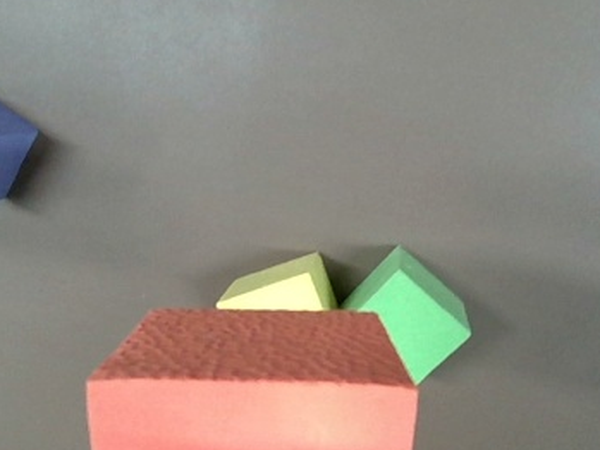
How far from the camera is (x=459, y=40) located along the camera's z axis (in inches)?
16.83

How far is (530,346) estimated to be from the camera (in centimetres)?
45.8

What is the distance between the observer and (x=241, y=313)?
0.17 meters

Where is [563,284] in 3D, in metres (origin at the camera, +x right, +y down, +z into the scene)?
(0.178, 0.040, 0.447)

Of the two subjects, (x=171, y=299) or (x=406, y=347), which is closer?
(x=406, y=347)

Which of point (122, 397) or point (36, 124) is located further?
point (36, 124)

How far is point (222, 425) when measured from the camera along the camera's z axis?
0.12 metres

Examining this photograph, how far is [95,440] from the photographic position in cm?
11.8

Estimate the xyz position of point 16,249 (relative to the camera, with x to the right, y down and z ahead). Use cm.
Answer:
(-21.1, 1.9, 49.4)

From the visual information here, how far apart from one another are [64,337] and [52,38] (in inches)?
8.58

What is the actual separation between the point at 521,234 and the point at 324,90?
163 millimetres

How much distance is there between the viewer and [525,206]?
44.1 centimetres

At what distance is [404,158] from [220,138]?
126 millimetres

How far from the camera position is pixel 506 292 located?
453 millimetres

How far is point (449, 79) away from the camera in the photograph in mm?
433

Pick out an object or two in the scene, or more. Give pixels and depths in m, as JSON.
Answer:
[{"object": "orange block", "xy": [250, 421], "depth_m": 0.117}]

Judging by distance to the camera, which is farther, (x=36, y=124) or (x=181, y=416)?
(x=36, y=124)

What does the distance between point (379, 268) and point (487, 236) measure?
0.249 feet
